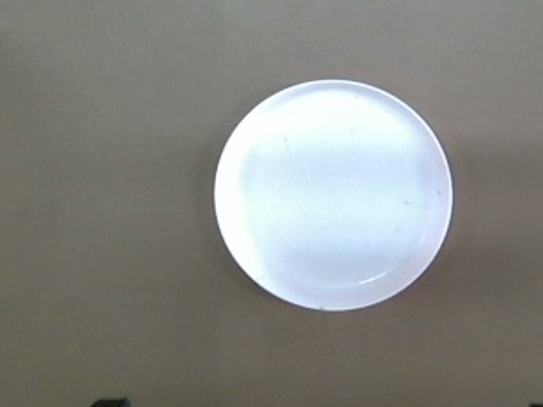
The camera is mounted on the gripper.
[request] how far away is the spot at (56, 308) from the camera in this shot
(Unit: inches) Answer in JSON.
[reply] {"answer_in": 23.7}
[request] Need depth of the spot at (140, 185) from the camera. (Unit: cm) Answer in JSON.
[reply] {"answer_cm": 56.5}
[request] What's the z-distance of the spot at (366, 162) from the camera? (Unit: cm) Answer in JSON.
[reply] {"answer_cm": 53.3}
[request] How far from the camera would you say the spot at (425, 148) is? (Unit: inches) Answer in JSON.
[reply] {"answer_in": 20.3}
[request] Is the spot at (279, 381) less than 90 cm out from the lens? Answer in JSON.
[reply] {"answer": true}
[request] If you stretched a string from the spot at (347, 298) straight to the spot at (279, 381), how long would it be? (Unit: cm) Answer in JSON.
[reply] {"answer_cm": 10.1}
